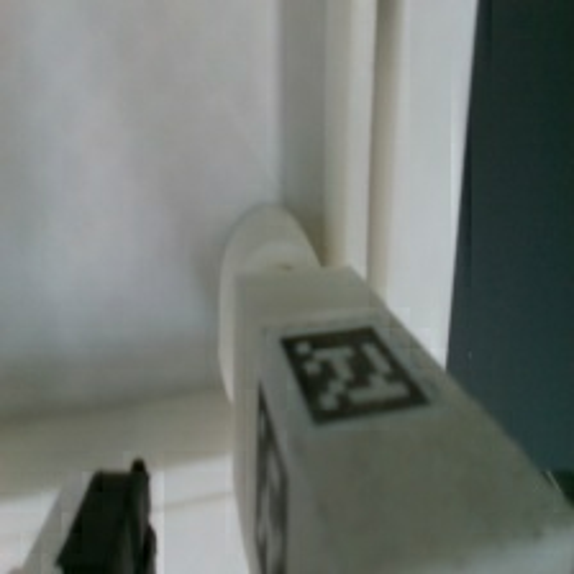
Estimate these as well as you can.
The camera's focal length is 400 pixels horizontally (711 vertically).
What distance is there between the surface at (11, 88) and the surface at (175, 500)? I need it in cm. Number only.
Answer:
8
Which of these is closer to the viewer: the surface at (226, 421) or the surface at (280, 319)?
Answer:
surface at (280, 319)
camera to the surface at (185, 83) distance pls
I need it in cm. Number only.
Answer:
12
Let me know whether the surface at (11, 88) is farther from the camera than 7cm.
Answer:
yes
